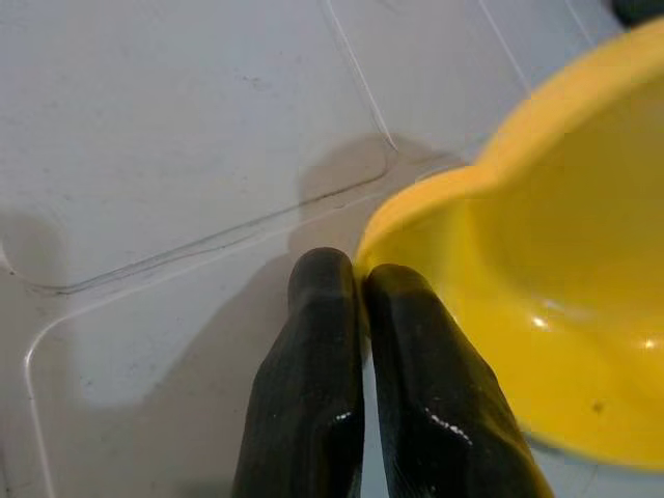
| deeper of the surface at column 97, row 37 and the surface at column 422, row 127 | surface at column 422, row 127 |
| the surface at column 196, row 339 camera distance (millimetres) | 95 |
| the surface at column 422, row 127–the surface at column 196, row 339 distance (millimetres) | 108 |
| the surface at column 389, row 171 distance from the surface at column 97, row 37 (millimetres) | 90 |
